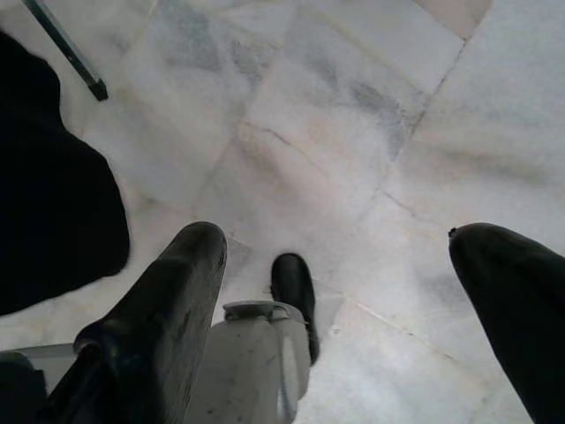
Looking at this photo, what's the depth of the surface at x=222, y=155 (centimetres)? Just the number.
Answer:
62.9
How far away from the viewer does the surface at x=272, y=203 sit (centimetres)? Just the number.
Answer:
61.9
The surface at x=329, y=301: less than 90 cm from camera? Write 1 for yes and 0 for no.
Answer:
1
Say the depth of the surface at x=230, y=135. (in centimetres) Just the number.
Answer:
62.8
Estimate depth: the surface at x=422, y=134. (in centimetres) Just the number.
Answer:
59.8
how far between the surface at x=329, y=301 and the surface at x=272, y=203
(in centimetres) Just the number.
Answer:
19.5
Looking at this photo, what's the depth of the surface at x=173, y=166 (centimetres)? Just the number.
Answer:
63.6
